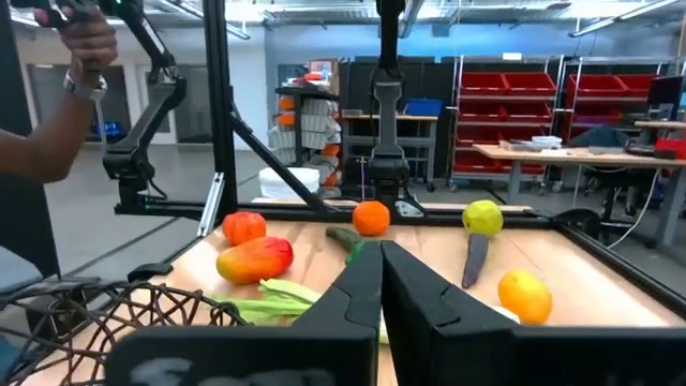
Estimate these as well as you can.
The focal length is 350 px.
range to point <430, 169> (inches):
163
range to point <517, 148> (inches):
102
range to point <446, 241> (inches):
26
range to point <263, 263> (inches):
19
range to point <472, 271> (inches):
20
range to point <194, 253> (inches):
24
